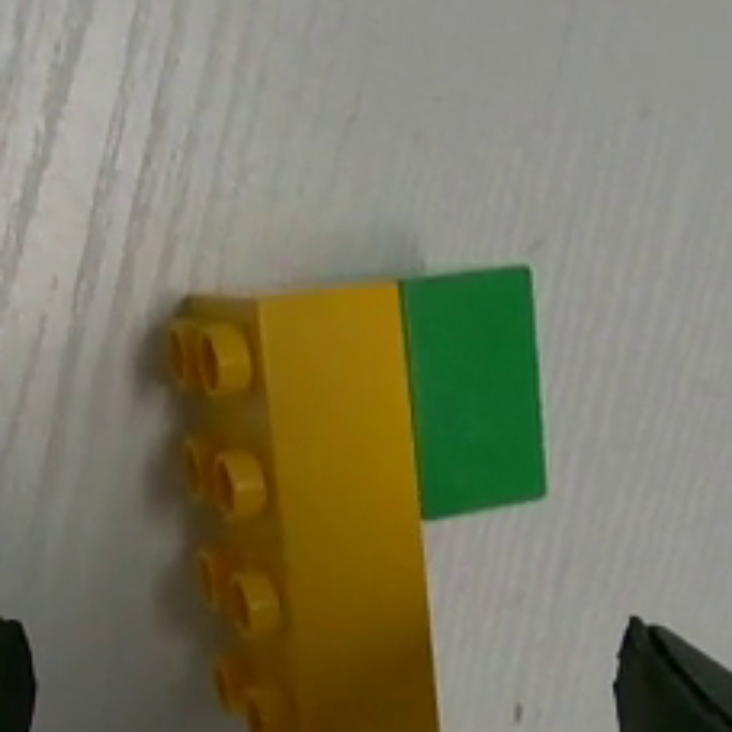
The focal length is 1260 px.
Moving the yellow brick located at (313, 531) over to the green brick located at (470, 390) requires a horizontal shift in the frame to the right.
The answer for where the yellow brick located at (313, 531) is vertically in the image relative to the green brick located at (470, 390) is down.
